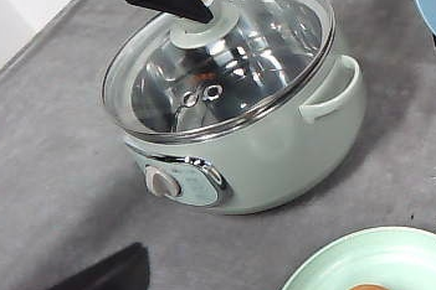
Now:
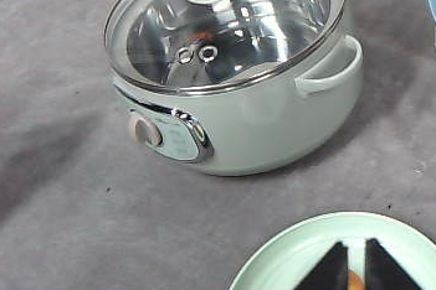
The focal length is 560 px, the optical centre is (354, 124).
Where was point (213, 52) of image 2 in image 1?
[217, 90]
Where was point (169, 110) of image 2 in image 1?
[182, 159]
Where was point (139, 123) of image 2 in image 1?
[156, 176]
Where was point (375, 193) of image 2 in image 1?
[396, 206]
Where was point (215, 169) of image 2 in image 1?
[236, 208]
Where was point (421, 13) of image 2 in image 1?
[416, 19]
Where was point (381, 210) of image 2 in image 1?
[405, 221]
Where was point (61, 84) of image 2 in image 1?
[79, 147]
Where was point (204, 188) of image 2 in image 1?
[228, 228]
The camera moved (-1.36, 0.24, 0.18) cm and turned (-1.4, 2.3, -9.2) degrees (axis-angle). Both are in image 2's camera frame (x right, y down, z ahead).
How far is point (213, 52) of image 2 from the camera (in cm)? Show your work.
In image 1: (217, 90)
Lens distortion: small
Without the rotation = (217, 90) rotated by (1.4, -2.3, 9.2) degrees = (201, 52)
Parallax in x = 201 - 213 = -12 px
Pixels from centre = 201 - 354 = -153 px
Depth = (focal length · move right - pixels from centre · move ahead) / parallax = (560 · (-1.36) - (-153) · 0.18) / (-12) = (-761.6 - (-27.54)) / (-12) = -734.06 / (-12) = 61.2 cm
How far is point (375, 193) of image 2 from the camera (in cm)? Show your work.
In image 1: (396, 206)
Lens distortion: small
Without the rotation = (396, 206) rotated by (1.4, -2.3, 9.2) degrees = (361, 196)
Parallax in x = 361 - 375 = -14 px
Pixels from centre = 361 - 354 = 7 px
Depth = (focal length · move right - pixels from centre · move ahead) / parallax = (560 · (-1.36) - 7 · 0.18) / (-14) = (-761.6 - 1.26) / (-14) = -762.86 / (-14) = 54.5 cm
